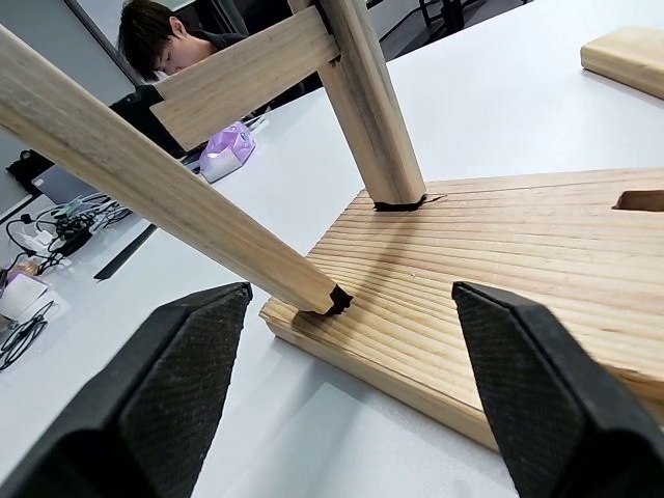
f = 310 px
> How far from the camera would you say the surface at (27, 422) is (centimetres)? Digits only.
30.6
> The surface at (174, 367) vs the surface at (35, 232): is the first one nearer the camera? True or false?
True.
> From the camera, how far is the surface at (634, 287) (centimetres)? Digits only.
10.9
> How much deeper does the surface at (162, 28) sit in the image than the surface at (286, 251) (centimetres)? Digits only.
78.6
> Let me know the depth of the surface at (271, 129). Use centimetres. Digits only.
75.7
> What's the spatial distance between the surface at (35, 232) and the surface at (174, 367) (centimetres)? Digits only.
148.4
